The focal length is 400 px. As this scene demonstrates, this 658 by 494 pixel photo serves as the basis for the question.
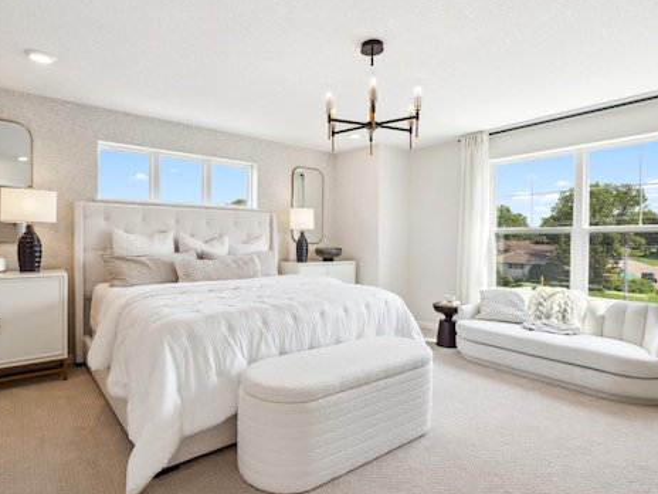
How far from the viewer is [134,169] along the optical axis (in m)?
4.20

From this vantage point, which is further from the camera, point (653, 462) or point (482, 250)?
point (482, 250)

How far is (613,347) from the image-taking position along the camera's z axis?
329 cm

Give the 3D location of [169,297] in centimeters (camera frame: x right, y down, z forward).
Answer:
(-111, 35, 270)

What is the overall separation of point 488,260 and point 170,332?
3.99 metres

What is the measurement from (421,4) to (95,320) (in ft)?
11.1

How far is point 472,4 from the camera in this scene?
220 cm

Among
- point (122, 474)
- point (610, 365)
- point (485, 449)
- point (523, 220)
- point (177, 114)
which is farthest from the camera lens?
point (523, 220)

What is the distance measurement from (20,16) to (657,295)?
17.7 feet

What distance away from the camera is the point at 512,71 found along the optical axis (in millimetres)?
3109

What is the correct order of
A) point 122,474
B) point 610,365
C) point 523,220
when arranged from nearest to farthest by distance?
1. point 122,474
2. point 610,365
3. point 523,220

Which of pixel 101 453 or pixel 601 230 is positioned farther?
pixel 601 230

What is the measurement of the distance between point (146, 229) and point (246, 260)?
1088mm

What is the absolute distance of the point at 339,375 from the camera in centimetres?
206

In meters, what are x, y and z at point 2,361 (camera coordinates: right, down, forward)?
(-2.52, 0.88, 2.95)

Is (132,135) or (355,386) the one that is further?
(132,135)

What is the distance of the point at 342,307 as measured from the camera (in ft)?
9.24

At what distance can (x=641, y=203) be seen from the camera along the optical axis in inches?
155

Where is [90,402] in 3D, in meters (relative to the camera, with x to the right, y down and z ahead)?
(-1.75, 1.13, 2.84)

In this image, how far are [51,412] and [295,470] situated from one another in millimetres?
1912

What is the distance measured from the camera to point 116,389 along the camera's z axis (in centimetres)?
219

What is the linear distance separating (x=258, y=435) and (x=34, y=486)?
1101 mm

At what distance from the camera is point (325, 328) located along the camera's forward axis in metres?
2.64
